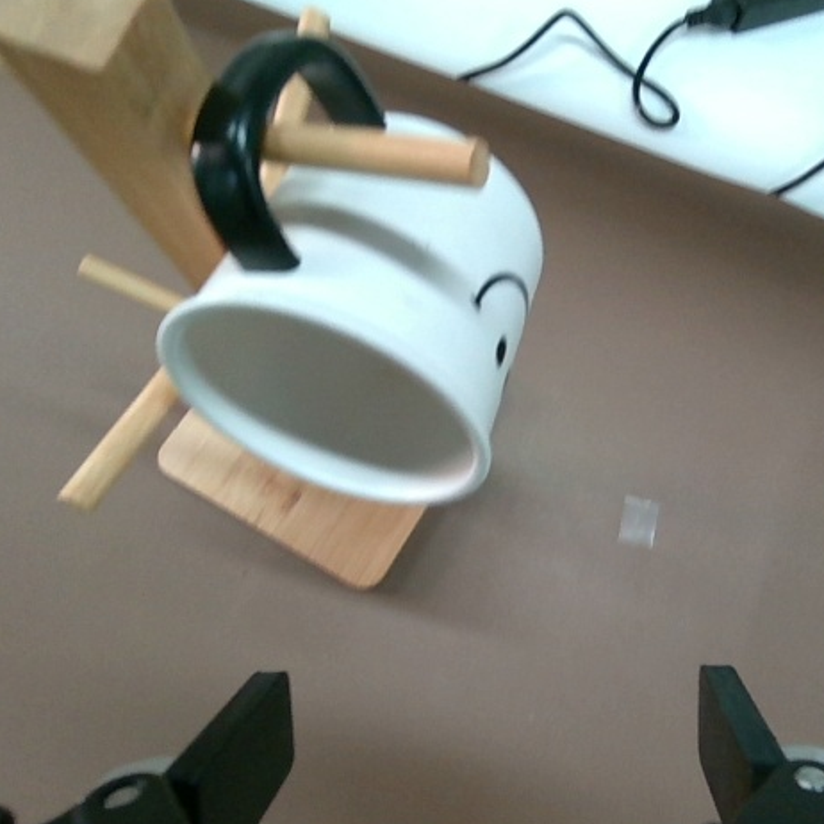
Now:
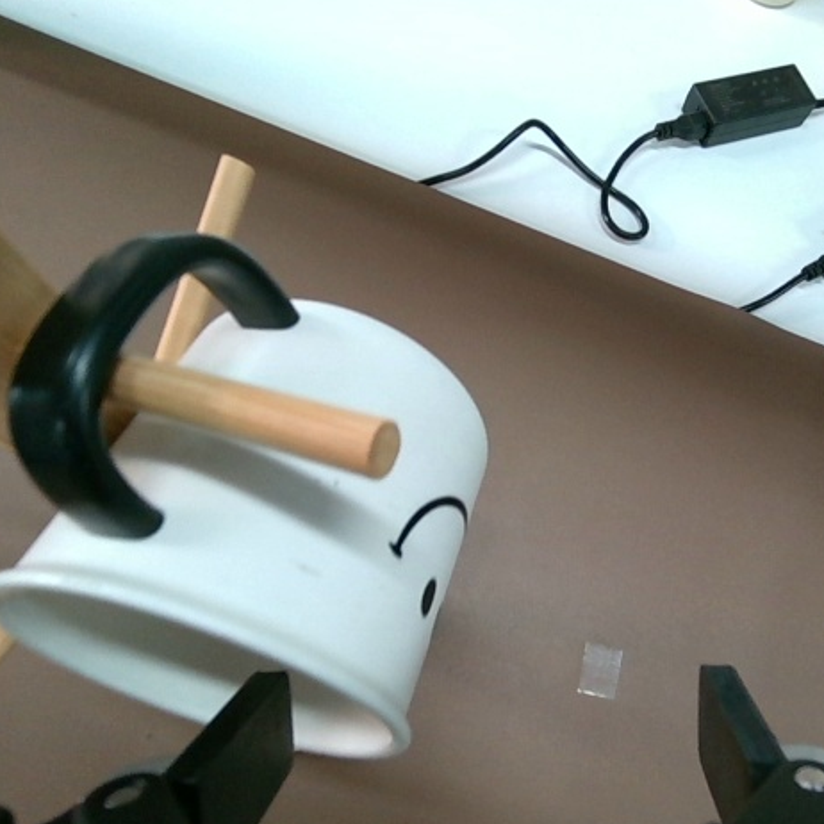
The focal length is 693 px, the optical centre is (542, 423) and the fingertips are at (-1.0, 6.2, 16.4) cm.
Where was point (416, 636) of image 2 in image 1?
[493, 380]
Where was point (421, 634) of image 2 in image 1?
[496, 381]
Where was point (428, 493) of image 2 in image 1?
[499, 266]
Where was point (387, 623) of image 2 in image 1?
[472, 354]
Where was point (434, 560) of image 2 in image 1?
[504, 321]
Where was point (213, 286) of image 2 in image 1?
[316, 88]
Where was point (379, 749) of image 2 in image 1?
[461, 487]
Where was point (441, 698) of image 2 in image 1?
[495, 543]
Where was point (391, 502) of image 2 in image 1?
[471, 265]
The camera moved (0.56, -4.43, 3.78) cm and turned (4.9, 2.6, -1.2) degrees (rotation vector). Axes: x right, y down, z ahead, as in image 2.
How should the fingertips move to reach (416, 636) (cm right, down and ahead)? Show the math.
Match in image 1: (493, 380)
Lens distortion: small
Corrected for the turn = (493, 380) rotated by (-4.9, -2.6, 1.2) degrees = (462, 438)
Disparity in y = 438 − 636 = -198 px
Pixels from centre = 438 − 423 = 15 px
Depth = (focal length × move down − pixels from centre × move ahead) / disparity = (693 × (-4.43) − 15 × 3.78) / (-198) = (-3069.99 − 56.7) / (-198) = -3126.69 / (-198) = 15.8 cm
Right of the camera = (x − centre x) × depth / focal length = (416 − 542) × 15.8 / 693 = -2.9 cm
Down from the camera = (y − centre y) × depth / focal length = (636 − 423) × 15.8 / 693 = 4.9 cm
From the fingertips = (right, down, depth) − fingertips = (-2.9, 4.9, 15.8) − (-1.0, 6.2, 16.4) = (-1.9, -1.3, -0.6) cm
Would closing now pinch that exact spot? maybe
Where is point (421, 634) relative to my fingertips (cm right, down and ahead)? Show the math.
Match in image 1: (496, 381)
Lens distortion: small
Corrected for the turn = (496, 381) rotated by (-4.9, -2.6, 1.2) degrees = (465, 439)
Disparity in y = 439 − 634 = -195 px
Pixels from centre = 439 − 423 = 16 px
Depth = (focal length × move down − pixels from centre × move ahead) / disparity = (693 × (-4.43) − 16 × 3.78) / (-195) = (-3069.99 − 60.48) / (-195) = -3130.47 / (-195) = 16.1 cm
Right of the camera = (x − centre x) × depth / focal length = (421 − 542) × 16.1 / 693 = -2.8 cm
Down from the camera = (y − centre y) × depth / focal length = (634 − 423) × 16.1 / 693 = 4.9 cm
From the fingertips = (right, down, depth) − fingertips = (-2.8, 4.9, 16.1) − (-1.0, 6.2, 16.4) = (-1.8, -1.3, -0.3) cm
Would closing now pinch that exact spot? maybe
